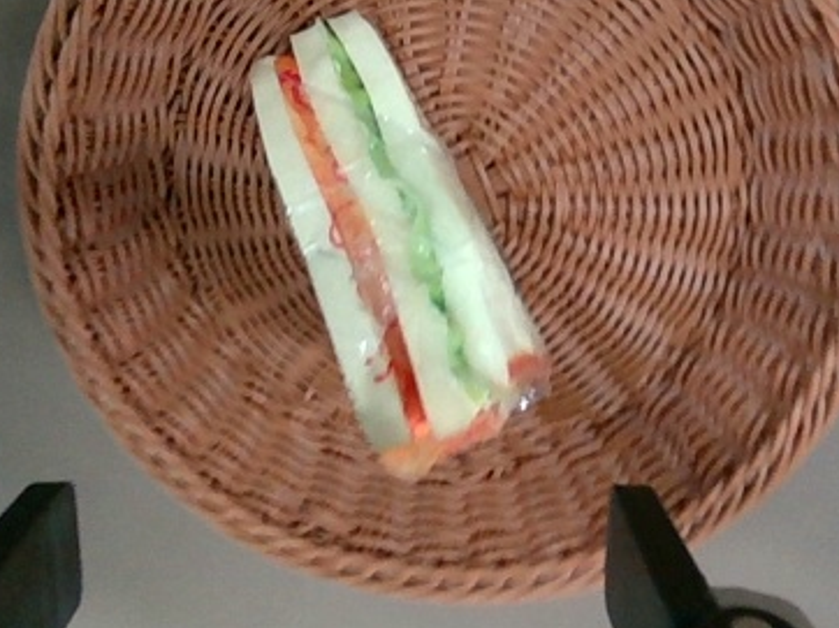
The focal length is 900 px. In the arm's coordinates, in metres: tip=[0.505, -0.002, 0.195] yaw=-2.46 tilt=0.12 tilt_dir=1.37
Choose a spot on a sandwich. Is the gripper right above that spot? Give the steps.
Sandwich: pixel (392, 249)
Going straight down, the gripper lands at: (398, 328)
Offset right in the image ~ -0.003 m
Offset up in the image ~ 0.018 m
Image right, in the arm's axes = (cos(yaw), sin(yaw)) = (cos(-2.46), sin(-2.46)) = (-0.777, -0.630)
Image up, in the arm's axes = (-sin(yaw), cos(yaw)) = (0.630, -0.777)
Move = offset right * image right + offset up * image up = -0.003 * (-0.777, -0.630) + 0.018 * (0.630, -0.777) = (0.014, -0.012) m
Goal = tip + move = (0.505, -0.002) + (0.014, -0.012) = (0.519, -0.014) m
Length of the move = sqrt(0.014**2 + (-0.012)**2) = 0.018 m
Lined up (within 0.02 m)? 0.018 < 0.02, so yes
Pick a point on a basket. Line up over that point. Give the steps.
Basket: pixel (712, 105)
Going straight down, the gripper lands at: (398, 328)
Offset right in the image ~ 0.102 m
Offset up in the image ~ 0.048 m
Image right, in the arm's axes = (cos(yaw), sin(yaw)) = (cos(-2.46), sin(-2.46)) = (-0.777, -0.630)
Image up, in the arm's axes = (-sin(yaw), cos(yaw)) = (0.630, -0.777)
Move = offset right * image right + offset up * image up = 0.102 * (-0.777, -0.630) + 0.048 * (0.630, -0.777) = (-0.049, -0.102) m
Goal = tip + move = (0.505, -0.002) + (-0.049, -0.102) = (0.456, -0.104) m
Length of the move = sqrt((-0.049)**2 + (-0.102)**2) = 0.113 m
Already lined up (within 0.02 m)? 0.113 >= 0.02, so no
